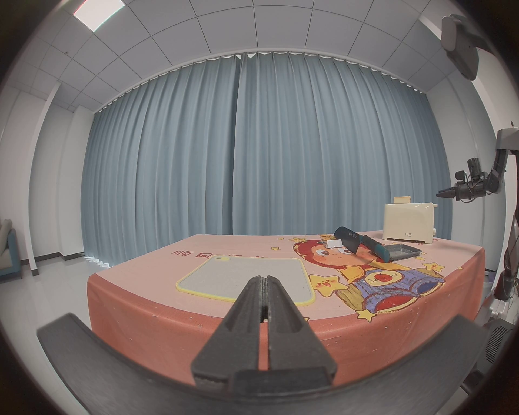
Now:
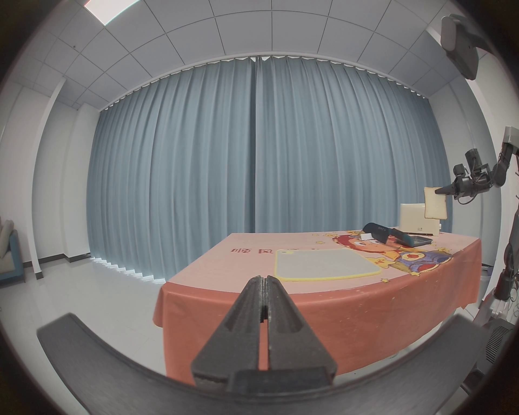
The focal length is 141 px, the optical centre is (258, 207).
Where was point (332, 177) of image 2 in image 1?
[316, 176]
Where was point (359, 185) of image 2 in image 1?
[347, 184]
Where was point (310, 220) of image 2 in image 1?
[291, 221]
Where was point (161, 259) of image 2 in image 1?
hidden
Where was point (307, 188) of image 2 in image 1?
[288, 188]
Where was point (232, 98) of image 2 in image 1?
[215, 97]
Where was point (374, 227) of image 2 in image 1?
[345, 233]
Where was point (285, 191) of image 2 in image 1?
[264, 191]
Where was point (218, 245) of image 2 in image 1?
[167, 246]
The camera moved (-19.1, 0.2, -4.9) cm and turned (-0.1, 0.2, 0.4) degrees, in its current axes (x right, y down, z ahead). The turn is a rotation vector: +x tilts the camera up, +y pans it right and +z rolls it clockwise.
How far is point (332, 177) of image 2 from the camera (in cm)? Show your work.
Match in image 1: (316, 176)
Lens distortion: too large to triangulate
Depth by eye ≈ 122.4 cm
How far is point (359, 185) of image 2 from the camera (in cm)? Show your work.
Match in image 1: (347, 184)
Lens distortion: too large to triangulate
Depth by eye ≈ 119.1 cm
